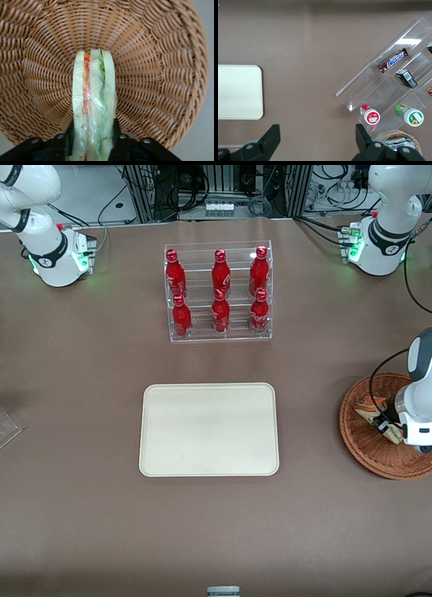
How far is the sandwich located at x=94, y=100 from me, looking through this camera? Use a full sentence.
The distance from the camera to the sandwich located at x=94, y=100 comes out to 0.145 m.
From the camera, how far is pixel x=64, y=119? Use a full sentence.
In camera coordinates, pixel x=64, y=119 has a depth of 0.231 m.
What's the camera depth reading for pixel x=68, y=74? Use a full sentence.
The depth of pixel x=68, y=74 is 0.210 m.
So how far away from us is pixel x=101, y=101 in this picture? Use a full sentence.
From the lens, pixel x=101, y=101 is about 0.146 m away.
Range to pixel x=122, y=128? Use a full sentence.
Seen from the camera, pixel x=122, y=128 lies at a depth of 0.228 m.
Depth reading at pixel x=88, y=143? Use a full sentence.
Measured from the camera, pixel x=88, y=143 is 0.135 m away.
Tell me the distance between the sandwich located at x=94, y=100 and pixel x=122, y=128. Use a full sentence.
The 3D distance between the sandwich located at x=94, y=100 and pixel x=122, y=128 comes to 0.109 m.
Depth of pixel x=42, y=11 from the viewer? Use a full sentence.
The distance from the camera to pixel x=42, y=11 comes out to 0.188 m.
